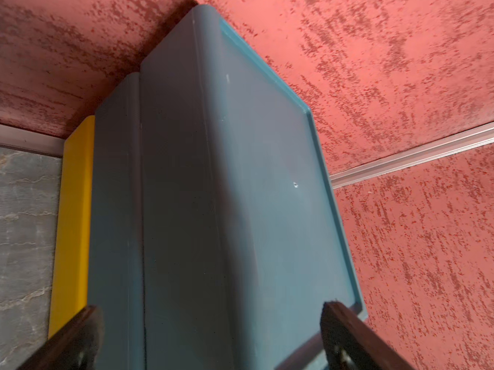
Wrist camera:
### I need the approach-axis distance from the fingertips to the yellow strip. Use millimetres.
159 mm

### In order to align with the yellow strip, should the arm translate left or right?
Left

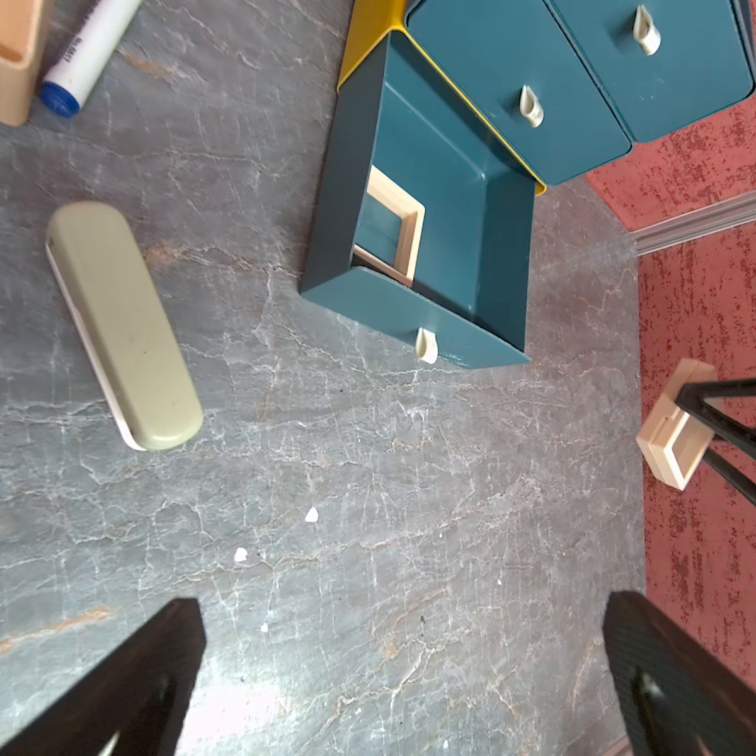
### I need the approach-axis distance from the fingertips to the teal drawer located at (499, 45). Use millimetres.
267 mm

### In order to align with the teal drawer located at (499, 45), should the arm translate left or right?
Right

